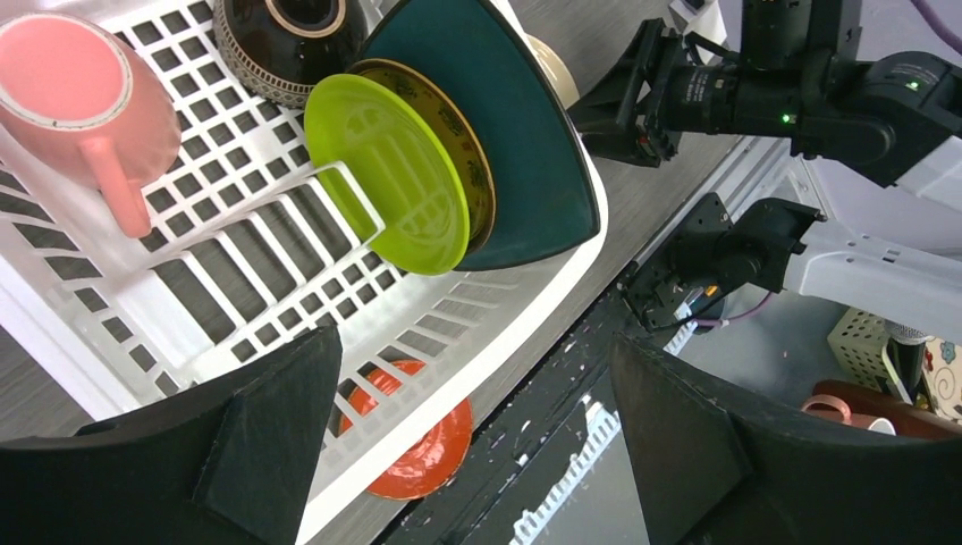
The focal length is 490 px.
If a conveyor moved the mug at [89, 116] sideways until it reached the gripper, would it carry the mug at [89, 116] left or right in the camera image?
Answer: right
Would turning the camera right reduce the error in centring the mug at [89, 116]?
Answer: no
